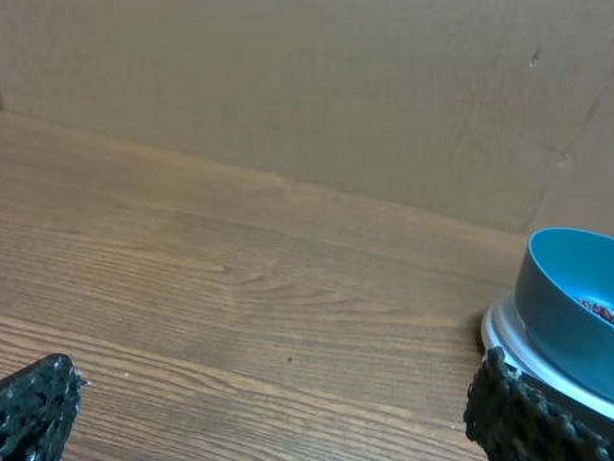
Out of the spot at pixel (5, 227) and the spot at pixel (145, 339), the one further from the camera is the spot at pixel (5, 227).
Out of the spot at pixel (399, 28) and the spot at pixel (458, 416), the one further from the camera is the spot at pixel (399, 28).
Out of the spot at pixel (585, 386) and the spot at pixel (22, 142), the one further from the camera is the spot at pixel (22, 142).
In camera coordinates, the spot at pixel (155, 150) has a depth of 59.3 cm.
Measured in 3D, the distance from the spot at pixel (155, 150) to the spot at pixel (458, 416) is 50.5 cm.
